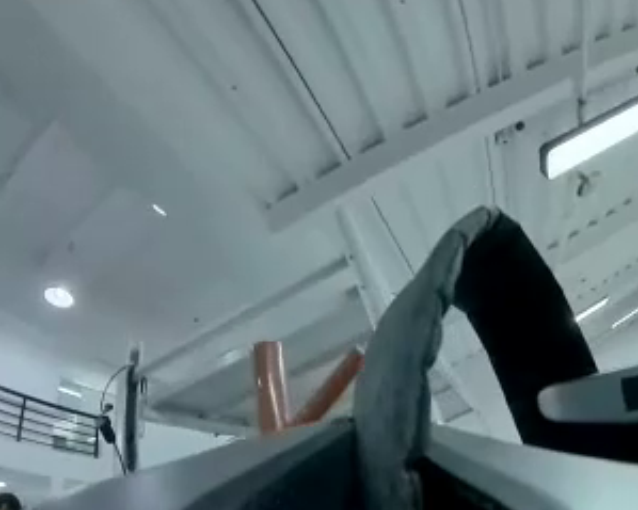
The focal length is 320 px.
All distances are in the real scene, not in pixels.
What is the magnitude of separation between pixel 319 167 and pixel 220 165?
1.516 ft

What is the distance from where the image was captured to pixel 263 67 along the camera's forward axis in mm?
1159

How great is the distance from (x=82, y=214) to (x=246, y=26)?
1.183 metres

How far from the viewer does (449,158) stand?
5.444 ft

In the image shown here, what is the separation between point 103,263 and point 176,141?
942 millimetres

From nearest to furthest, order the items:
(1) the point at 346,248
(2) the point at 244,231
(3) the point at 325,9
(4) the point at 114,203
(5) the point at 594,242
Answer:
(1) the point at 346,248, (3) the point at 325,9, (4) the point at 114,203, (2) the point at 244,231, (5) the point at 594,242

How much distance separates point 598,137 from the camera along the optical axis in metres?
1.246

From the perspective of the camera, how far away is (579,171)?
59.31 inches

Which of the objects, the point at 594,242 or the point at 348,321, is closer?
the point at 348,321

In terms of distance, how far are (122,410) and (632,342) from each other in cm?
677.1

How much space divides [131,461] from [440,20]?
171.5 cm

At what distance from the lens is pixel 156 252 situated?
5.735 ft

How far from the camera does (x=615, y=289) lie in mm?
3613

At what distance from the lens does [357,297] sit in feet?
1.654

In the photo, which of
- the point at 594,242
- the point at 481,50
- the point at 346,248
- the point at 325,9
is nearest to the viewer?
the point at 346,248

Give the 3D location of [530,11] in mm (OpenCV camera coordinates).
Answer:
(927, -1148, 1093)

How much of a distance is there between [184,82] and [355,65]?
2.204ft

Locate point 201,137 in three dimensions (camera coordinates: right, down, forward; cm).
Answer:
(-50.2, -49.5, 131.5)

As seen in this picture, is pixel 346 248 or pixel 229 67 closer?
pixel 346 248

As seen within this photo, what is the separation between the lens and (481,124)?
1.312 meters

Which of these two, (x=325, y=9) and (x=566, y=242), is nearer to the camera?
(x=325, y=9)

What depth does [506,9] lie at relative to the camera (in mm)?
1088

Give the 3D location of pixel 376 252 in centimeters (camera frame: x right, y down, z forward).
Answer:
(38.1, -1.6, 211.3)
